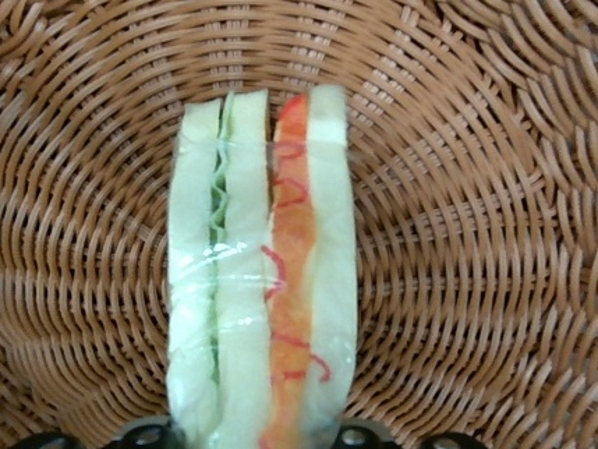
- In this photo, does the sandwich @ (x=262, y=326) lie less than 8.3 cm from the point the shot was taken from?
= nope
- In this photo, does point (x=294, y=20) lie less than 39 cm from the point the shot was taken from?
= yep
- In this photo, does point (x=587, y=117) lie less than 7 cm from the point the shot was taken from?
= nope
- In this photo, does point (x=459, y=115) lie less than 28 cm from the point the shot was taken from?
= yep
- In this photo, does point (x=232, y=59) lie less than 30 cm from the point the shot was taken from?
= yep
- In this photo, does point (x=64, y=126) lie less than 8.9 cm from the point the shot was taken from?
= nope
